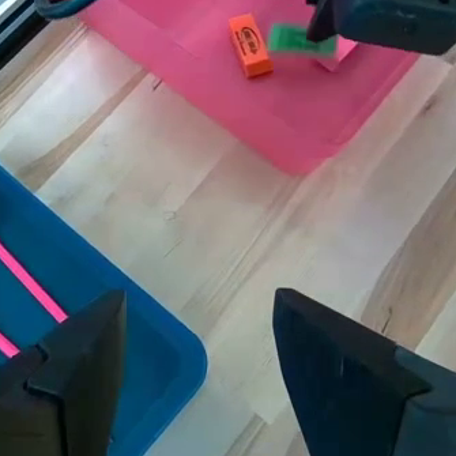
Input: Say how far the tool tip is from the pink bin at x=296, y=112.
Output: 26.4 centimetres
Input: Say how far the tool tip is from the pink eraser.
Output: 29.5 centimetres
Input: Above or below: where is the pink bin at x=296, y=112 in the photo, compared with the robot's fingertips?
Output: above
